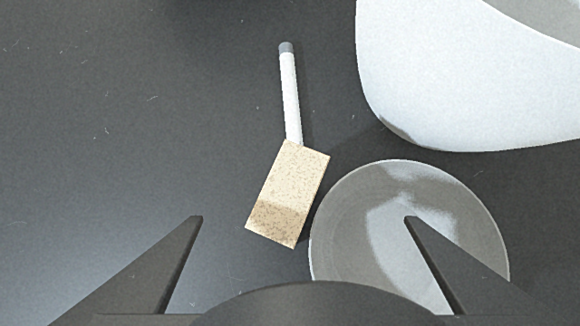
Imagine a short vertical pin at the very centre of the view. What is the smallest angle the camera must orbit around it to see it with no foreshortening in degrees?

74

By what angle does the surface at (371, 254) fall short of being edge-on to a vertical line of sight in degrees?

90

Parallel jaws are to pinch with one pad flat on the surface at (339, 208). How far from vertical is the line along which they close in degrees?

57

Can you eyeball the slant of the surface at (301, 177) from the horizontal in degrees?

0

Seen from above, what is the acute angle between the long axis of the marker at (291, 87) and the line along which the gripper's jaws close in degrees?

85

